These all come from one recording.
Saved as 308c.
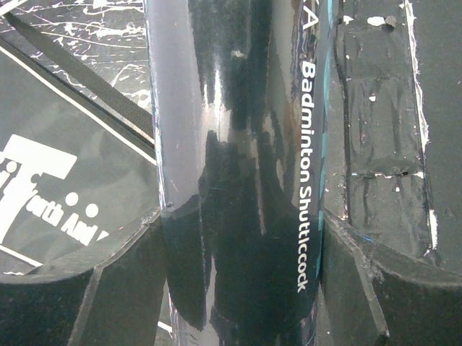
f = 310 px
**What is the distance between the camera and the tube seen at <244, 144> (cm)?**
9.4 centimetres

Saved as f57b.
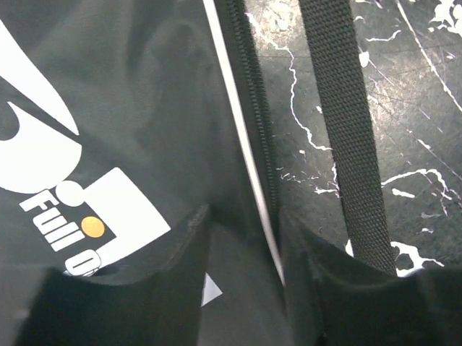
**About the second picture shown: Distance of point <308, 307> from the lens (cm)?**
7.1 centimetres

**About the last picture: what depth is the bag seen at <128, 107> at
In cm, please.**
14.0 centimetres

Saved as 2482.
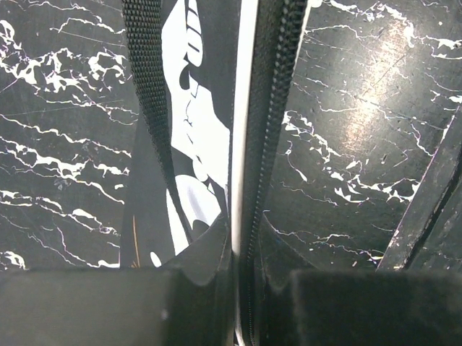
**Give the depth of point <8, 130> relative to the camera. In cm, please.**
39.4 centimetres

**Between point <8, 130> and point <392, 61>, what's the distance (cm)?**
44.6 centimetres

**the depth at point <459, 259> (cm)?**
34.4 centimetres

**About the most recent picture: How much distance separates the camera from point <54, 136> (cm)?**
38.6 centimetres

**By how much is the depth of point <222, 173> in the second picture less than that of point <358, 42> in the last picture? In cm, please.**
16.7 centimetres

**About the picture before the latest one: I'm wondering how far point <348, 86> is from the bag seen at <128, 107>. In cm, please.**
9.6 centimetres

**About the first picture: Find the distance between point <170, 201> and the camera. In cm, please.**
11.0 centimetres

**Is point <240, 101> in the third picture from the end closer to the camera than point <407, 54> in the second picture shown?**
yes

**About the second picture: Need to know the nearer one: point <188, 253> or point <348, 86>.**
point <188, 253>

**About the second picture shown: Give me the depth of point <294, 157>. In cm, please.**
14.4 centimetres

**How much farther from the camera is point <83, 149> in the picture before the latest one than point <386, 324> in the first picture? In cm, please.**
8.2 centimetres

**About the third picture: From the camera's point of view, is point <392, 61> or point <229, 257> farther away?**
point <392, 61>

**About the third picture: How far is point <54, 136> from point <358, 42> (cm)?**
35.9 centimetres

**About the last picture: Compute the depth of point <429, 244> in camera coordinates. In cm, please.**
34.9 centimetres

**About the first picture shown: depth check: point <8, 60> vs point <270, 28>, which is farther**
point <8, 60>

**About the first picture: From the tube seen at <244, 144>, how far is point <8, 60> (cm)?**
41.5 centimetres

